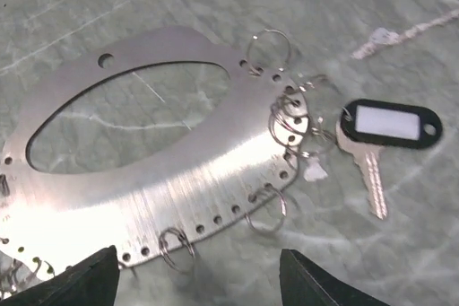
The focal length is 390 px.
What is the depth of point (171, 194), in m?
0.195
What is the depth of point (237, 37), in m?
0.210
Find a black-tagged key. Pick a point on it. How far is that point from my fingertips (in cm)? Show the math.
Where the fingertips would meet: at (199, 259), depth ≈ 14.9 cm
Black-tagged key: at (379, 122), depth ≈ 19.0 cm
Forward = object depth − fingertip depth = 19.0 − 14.9 = 4.1 cm
Right of the fingertips ≈ 8.7 cm
Down from the fingertips ≈ -6.2 cm
Total distance = √(forward² + right² + down²) = √(4.1² + 8.7² + (-6.2)²) = 11.4 cm
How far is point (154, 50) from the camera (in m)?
0.213
